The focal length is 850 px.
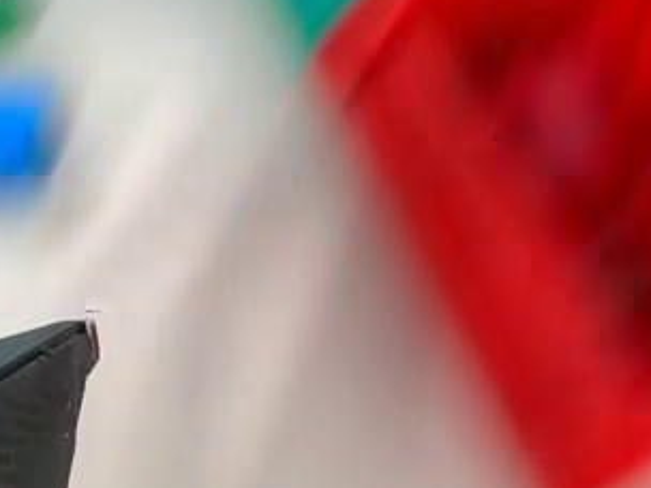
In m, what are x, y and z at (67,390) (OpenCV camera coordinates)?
(-0.028, 0.016, 0.092)

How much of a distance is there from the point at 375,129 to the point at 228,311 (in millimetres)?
54

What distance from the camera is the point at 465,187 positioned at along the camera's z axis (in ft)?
0.57

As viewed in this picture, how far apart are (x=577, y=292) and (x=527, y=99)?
2.27 inches

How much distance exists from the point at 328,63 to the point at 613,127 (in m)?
0.07

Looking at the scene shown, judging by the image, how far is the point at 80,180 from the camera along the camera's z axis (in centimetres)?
21.7

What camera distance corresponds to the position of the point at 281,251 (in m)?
0.21

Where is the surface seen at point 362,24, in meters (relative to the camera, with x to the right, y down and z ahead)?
(0.008, -0.049, 0.189)

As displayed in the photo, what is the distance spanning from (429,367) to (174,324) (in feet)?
0.19

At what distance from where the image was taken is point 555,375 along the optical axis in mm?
149

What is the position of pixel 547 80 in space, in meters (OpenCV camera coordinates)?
(0.051, -0.038, 0.194)

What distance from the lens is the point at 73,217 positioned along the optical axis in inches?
8.25

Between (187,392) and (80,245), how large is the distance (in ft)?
0.16

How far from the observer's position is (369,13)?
0.19m

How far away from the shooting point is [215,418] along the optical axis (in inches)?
7.03

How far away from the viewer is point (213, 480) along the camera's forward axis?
0.556ft

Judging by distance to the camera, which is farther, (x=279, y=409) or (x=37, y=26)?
(x=37, y=26)

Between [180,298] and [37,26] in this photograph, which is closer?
[180,298]

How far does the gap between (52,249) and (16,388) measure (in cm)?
13.1

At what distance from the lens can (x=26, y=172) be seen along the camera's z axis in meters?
0.21
